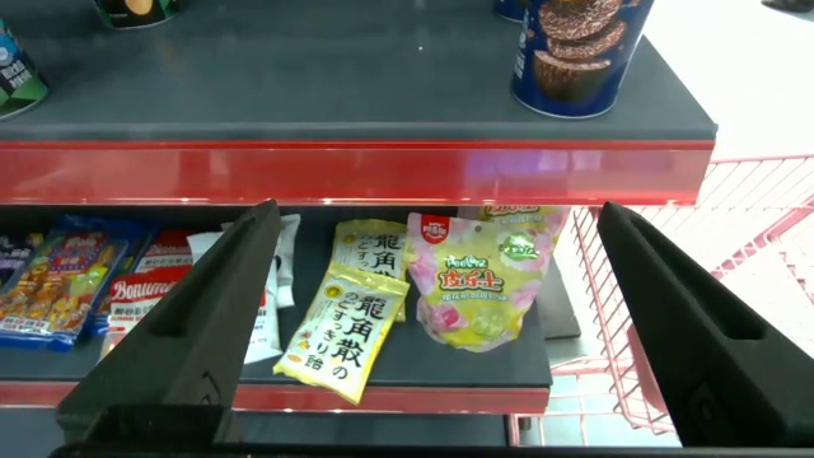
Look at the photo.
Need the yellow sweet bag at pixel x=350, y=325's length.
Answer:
Lengthwise, the yellow sweet bag at pixel x=350, y=325 comes in at around 18.0 cm.
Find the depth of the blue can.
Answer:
The blue can lies at roughly 21.8 cm from the camera.
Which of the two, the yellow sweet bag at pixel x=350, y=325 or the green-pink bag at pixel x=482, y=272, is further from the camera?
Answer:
Of the yellow sweet bag at pixel x=350, y=325 and the green-pink bag at pixel x=482, y=272, the more remote from the camera is the yellow sweet bag.
